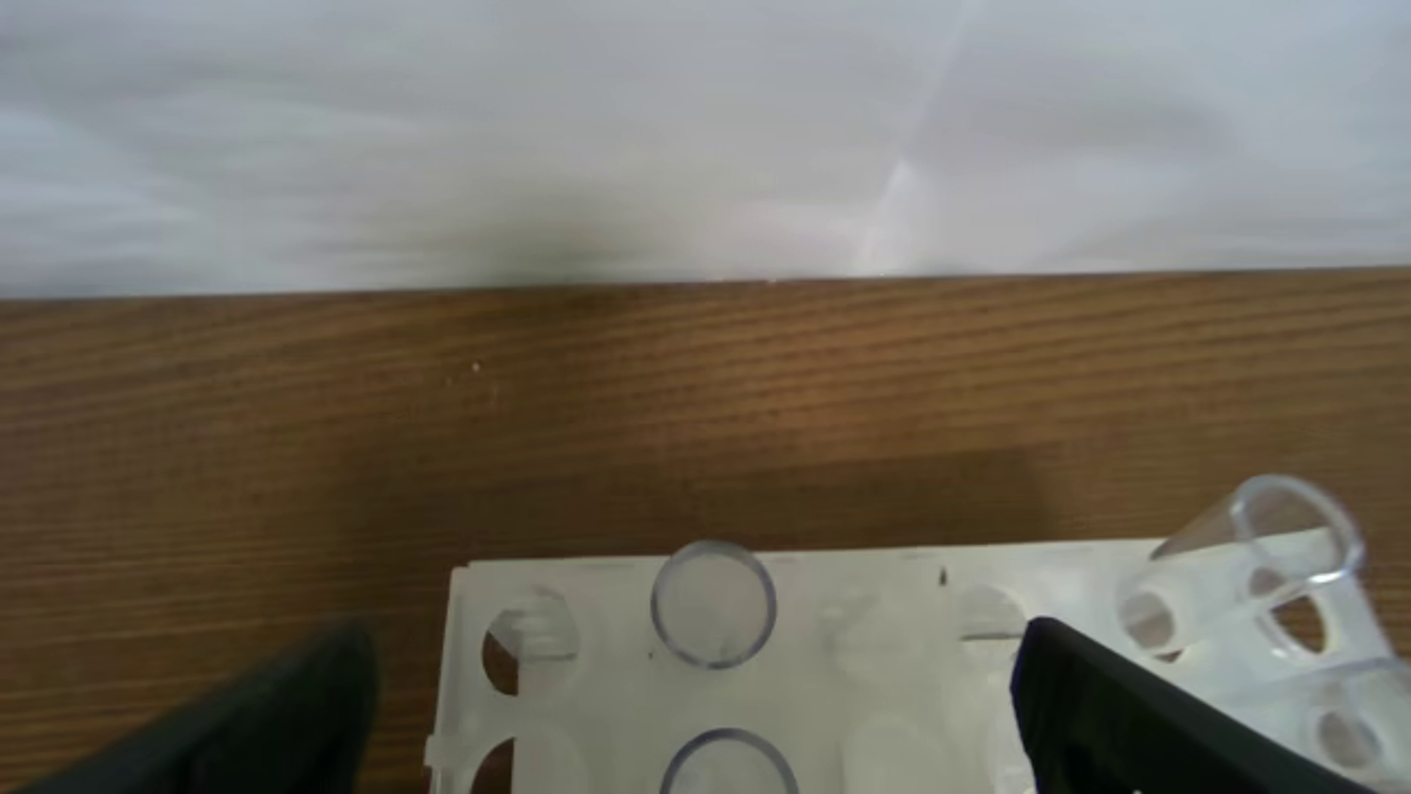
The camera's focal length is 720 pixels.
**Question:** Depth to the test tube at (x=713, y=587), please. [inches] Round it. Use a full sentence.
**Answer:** Along the camera's viewing axis, the test tube at (x=713, y=587) is 5 in out.

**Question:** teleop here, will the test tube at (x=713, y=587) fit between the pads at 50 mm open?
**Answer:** Yep.

